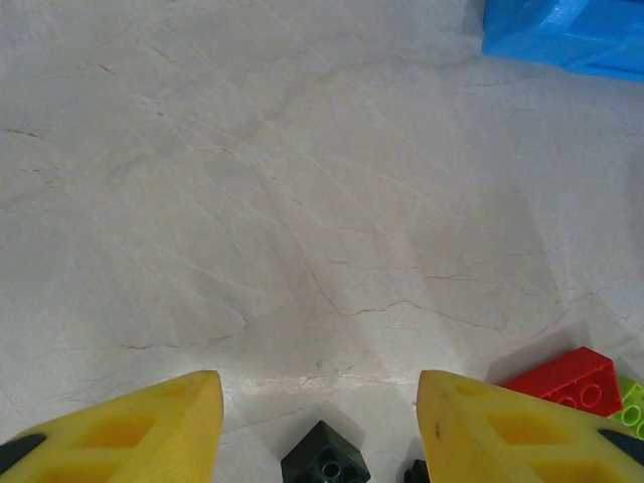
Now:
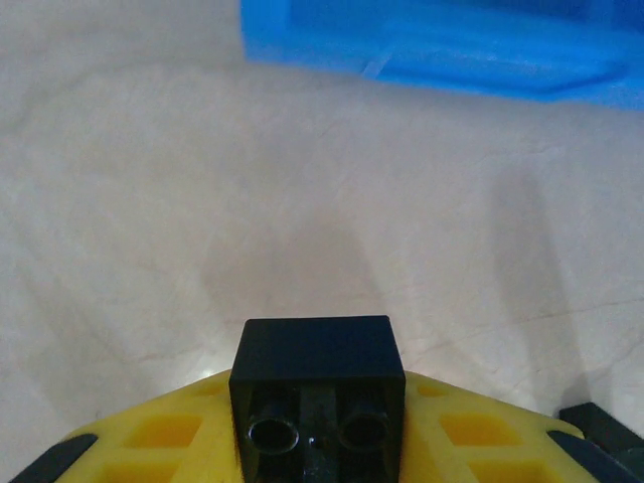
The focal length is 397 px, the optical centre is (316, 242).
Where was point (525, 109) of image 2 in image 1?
out of view
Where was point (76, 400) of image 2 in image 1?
[303, 350]
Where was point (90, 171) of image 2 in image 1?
[330, 151]
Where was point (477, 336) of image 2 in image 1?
[614, 287]
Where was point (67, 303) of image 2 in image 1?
[303, 264]
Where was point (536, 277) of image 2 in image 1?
out of view
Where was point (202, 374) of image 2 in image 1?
[404, 324]
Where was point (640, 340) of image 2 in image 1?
out of view
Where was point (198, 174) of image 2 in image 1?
[413, 153]
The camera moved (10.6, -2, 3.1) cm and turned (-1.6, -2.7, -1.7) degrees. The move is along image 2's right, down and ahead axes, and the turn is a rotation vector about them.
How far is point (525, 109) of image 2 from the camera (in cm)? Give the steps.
Same point in image 1: out of view, so can't triangulate
Depth ≈ 17.1 cm
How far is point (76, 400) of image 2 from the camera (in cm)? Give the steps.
Same point in image 1: (303, 350)
Lens distortion: small
With the camera's turn undone = (303, 350) rotated by (1.6, 2.7, 1.7) degrees = (319, 338)
Shift in x = 319 - 76 = 243 px
Pixels from centre = 319 - 316 = 3 px
Depth = (focal length · move right - pixels from centre · move ahead) / shift = (397 · 10.6 - 3 · 3.1) / 243 = (4208.2 - 9.3) / 243 = 4198.9 / 243 = 17.3 cm
